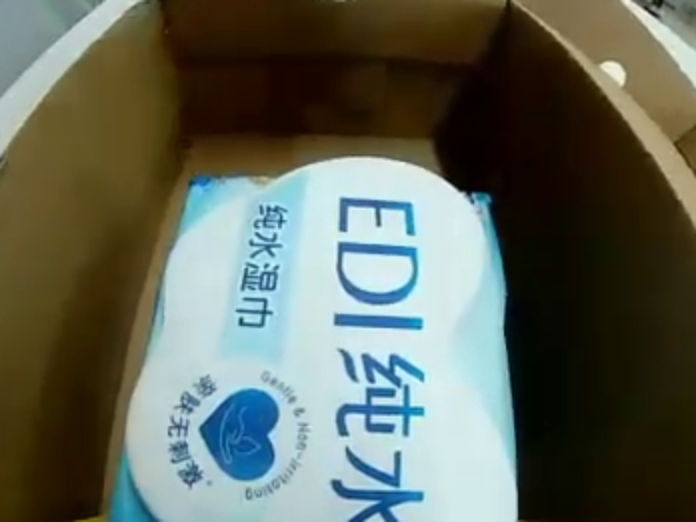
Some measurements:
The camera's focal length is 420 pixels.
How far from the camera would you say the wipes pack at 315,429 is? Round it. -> The wipes pack at 315,429 sits about 7cm away.
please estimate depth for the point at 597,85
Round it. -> It's roughly 10cm from the lens.
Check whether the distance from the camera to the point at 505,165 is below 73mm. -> No.
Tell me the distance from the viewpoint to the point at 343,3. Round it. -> I'd say 15cm.
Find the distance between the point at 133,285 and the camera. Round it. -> Approximately 15cm.
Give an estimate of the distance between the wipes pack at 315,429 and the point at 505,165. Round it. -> It comes to 14cm.
